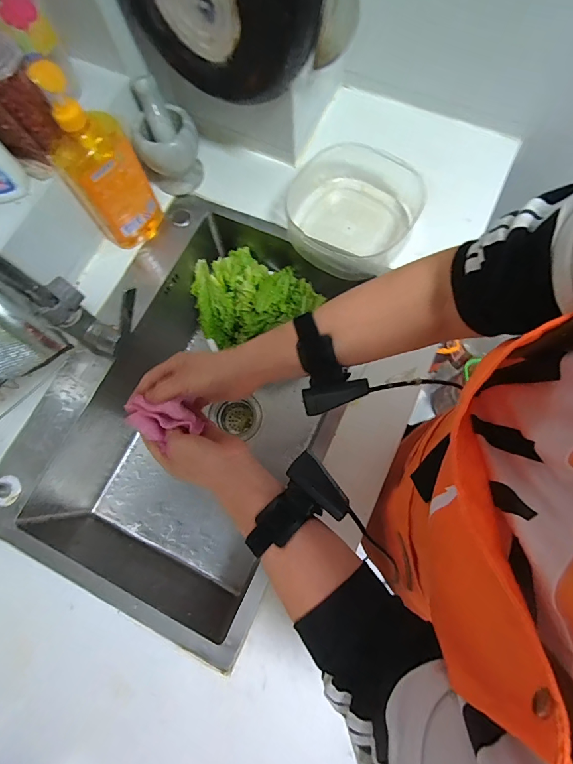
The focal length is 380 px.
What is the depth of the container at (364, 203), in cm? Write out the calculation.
Edges: (382, 151), (319, 268)
Actual size ≈ 22.6 cm
Size in pixels = √((382 − 319)² + (268 − 151)²) = 133 px
Distance from the camera = focal length × actual size ÷ size in pixels = 380 × 22.6 ÷ 133 = 64.6 cm
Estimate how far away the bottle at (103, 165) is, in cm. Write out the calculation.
Edges: (27, 66), (153, 236)
Actual size ≈ 31.4 cm
Size in pixels = √((153 − 27)² + (236 − 66)²) = 212 px
Distance from the camera = focal length × actual size ÷ size in pixels = 380 × 31.4 ÷ 212 = 56.3 cm
